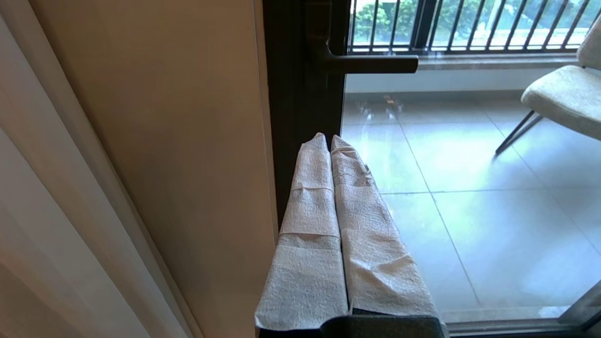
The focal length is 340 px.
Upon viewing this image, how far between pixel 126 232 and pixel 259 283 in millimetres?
268

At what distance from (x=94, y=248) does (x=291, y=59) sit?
30.0 cm

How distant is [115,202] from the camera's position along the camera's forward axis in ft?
1.22

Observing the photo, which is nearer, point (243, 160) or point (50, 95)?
point (50, 95)

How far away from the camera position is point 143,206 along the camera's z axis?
44.1 centimetres

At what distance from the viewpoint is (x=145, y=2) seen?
28.9 centimetres

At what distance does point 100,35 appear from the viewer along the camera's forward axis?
0.993ft

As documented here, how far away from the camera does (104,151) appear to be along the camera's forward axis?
379 mm

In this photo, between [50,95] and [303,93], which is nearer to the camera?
[50,95]

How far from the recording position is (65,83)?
0.31 metres

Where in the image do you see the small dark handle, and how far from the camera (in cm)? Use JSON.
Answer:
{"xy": [361, 63], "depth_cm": 40.1}

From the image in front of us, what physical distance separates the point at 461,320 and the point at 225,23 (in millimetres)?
1235

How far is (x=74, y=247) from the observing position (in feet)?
1.12

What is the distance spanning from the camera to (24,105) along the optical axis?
0.26 m

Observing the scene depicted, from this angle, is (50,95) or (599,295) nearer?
(50,95)

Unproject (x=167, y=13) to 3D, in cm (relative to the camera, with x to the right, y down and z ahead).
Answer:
(-11.5, -13.4, 29.6)

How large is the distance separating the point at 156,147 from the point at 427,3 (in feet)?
6.30

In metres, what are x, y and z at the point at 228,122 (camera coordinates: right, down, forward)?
(-0.078, -0.050, 0.373)
